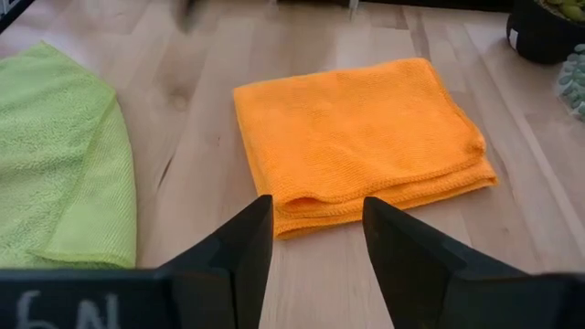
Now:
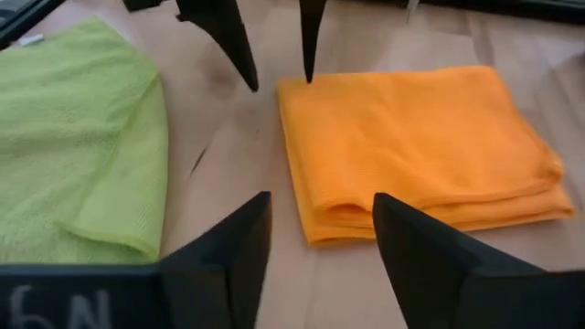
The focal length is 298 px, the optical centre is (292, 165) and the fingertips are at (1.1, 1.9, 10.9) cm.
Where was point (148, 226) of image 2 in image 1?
[123, 241]
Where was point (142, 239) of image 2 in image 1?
[118, 255]
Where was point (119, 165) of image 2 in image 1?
[86, 188]
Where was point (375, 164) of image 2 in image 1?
[327, 157]
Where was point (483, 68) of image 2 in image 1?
[417, 59]
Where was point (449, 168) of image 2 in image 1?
[392, 154]
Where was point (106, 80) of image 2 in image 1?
[63, 106]
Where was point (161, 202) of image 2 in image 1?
[133, 217]
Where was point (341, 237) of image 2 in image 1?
[302, 227]
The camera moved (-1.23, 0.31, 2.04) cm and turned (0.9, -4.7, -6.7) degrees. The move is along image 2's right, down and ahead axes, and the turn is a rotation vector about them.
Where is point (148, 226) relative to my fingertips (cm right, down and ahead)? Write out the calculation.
In image 1: (123, 241)
Lens distortion: small
Without the rotation = (123, 241) rotated by (-0.9, 4.7, 6.7) degrees = (146, 225)
Parallax in x = 146 − 148 = -2 px, too small to triangulate
Depth ≈ 17.6 cm
Right of the camera = (x − centre x) × depth / focal length = (148 − 292) × 17.6 / 298 = -8.5 cm
Down from the camera = (y − centre y) × depth / focal length = (226 − 165) × 17.6 / 298 = 3.6 cm
From the fingertips = (right, down, depth) − fingertips = (-8.5, 3.6, 17.6) − (1.1, 1.9, 10.9) = (-9.6, 1.7, 6.7) cm
Between the fingers? no
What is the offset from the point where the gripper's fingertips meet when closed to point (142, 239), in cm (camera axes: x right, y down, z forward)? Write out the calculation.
In image 1: (118, 255)
Lens distortion: small
Without the rotation = (118, 255) rotated by (-0.9, 4.7, 6.7) degrees = (140, 237)
Parallax in x = 140 − 142 = -2 px, too small to triangulate
Depth ≈ 16.9 cm
Right of the camera = (x − centre x) × depth / focal length = (142 − 292) × 16.9 / 298 = -8.5 cm
Down from the camera = (y − centre y) × depth / focal length = (239 − 165) × 16.9 / 298 = 4.2 cm
From the fingertips = (right, down, depth) − fingertips = (-8.5, 4.2, 16.9) − (1.1, 1.9, 10.9) = (-9.6, 2.3, 6.0) cm
Between the fingers? no
